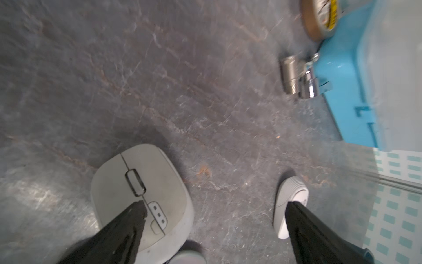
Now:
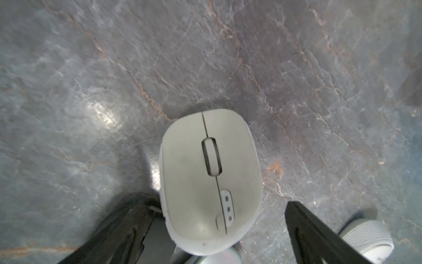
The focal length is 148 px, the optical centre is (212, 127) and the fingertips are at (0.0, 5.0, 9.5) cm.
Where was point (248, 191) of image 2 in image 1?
[173, 196]
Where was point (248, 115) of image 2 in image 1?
[165, 141]
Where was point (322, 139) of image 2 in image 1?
[230, 137]
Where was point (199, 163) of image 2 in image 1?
[126, 191]
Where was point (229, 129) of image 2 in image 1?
[145, 157]
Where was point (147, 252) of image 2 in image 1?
out of view
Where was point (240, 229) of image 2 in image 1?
[176, 227]
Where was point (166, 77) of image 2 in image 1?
[83, 138]
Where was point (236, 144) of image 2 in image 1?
[153, 166]
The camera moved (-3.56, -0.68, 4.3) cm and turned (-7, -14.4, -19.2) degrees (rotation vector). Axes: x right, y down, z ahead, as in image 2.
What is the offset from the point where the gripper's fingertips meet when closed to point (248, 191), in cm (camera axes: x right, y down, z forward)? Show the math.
Same point in image 1: (173, 196)
Lens distortion: small
With the camera's turn undone = (173, 196) rotated by (7, 14.4, 19.2) degrees = (196, 164)
Shift in x = 196 − 248 = -52 px
Pixels from centre = 196 − 212 = -16 px
Depth = (focal length × move right − pixels from centre × move ahead) / shift = (148 × (-3.56) − (-16) × 4.3) / (-52) = (-526.88 − (-68.8)) / (-52) = -458.08 / (-52) = 8.8 cm
Right of the camera ≈ 2.1 cm
Down from the camera ≈ 3.6 cm
From the fingertips = (right, down, depth) − fingertips = (2.1, 3.6, 8.8) − (0.0, 5.0, 9.5) = (2.1, -1.4, -0.7) cm
Between the fingers? maybe
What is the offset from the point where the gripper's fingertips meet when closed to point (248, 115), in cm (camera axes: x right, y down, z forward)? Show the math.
Same point in image 1: (165, 141)
Lens distortion: small
With the camera's turn undone = (165, 141) rotated by (7, 14.4, 19.2) degrees = (204, 113)
Shift in x = 204 − 248 = -44 px
Pixels from centre = 204 − 212 = -8 px
Depth = (focal length × move right − pixels from centre × move ahead) / shift = (148 × (-3.56) − (-8) × 4.3) / (-44) = (-526.88 − (-34.4)) / (-44) = -492.48 / (-44) = 11.2 cm
Right of the camera = (x − centre x) × depth / focal length = (248 − 212) × 11.2 / 148 = 2.7 cm
Down from the camera = (y − centre y) × depth / focal length = (115 − 127) × 11.2 / 148 = -0.9 cm
From the fingertips = (right, down, depth) − fingertips = (2.7, -0.9, 11.2) − (0.0, 5.0, 9.5) = (2.7, -5.9, 1.7) cm
Between the fingers? no
